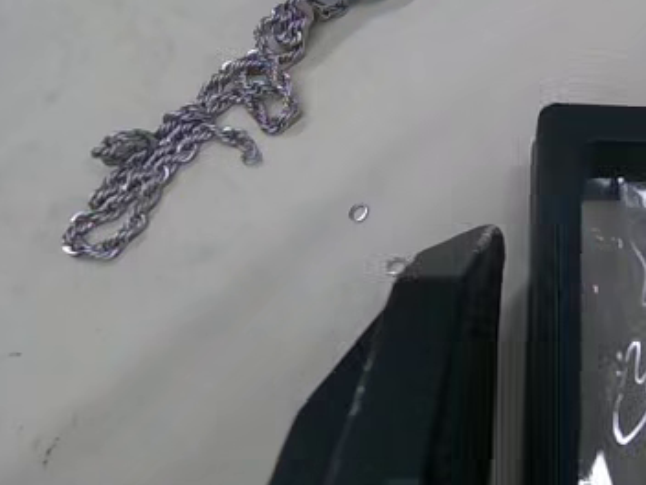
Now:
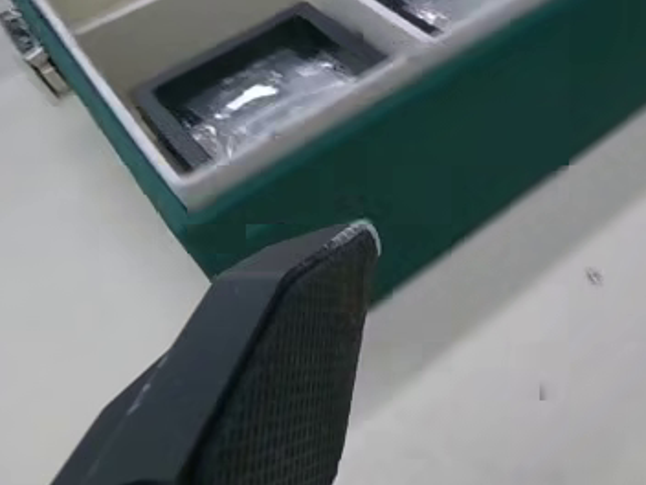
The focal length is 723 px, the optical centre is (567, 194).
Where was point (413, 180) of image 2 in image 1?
out of view
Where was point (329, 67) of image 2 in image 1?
out of view
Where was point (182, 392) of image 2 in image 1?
on the gripper
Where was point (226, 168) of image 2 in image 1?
out of view
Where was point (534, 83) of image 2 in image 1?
out of view
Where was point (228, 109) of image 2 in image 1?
out of view
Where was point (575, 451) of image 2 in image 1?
out of view
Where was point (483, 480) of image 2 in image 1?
out of view
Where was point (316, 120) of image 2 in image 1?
out of view
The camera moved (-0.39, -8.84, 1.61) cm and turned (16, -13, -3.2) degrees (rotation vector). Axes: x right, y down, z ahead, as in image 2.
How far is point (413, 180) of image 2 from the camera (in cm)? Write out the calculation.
Same point in image 1: out of view, so can't triangulate
Estimated depth ≈ 18.1 cm
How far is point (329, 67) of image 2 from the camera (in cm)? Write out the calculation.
Same point in image 1: out of view, so can't triangulate
Estimated depth ≈ 25.4 cm
